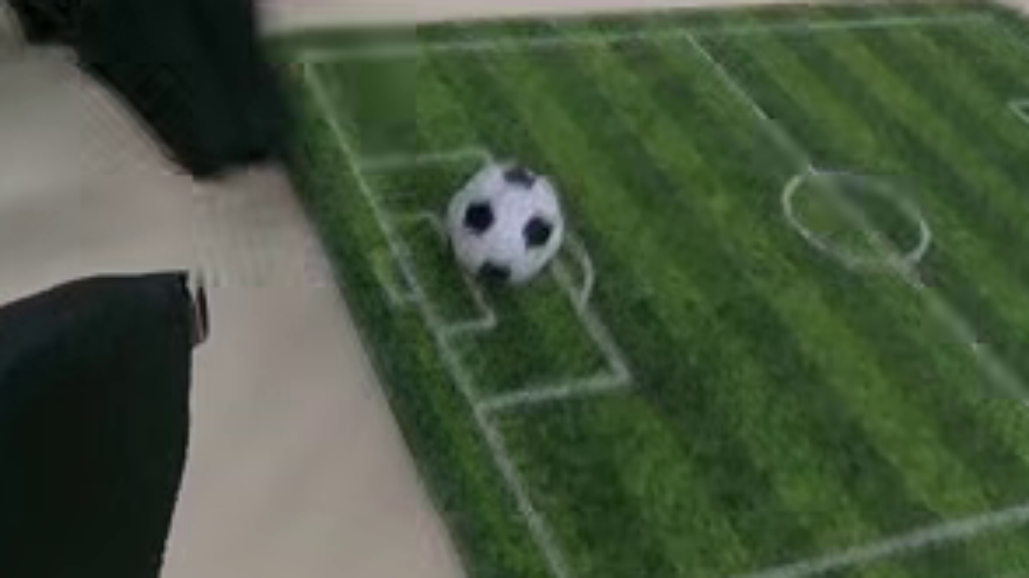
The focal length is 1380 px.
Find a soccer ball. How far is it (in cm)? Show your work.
Position in the image: (505, 215)
Endpoints: (505, 162), (505, 281)
Size in pixels = 281 - 162 = 119 px
True size ≈ 2.3 cm
Distance from the camera = focal length × true size / size in pixels = 1380 × 2.3 / 119 = 26.7 cm
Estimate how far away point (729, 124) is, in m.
0.332
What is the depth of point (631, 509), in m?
0.223
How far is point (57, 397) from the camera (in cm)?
7.7
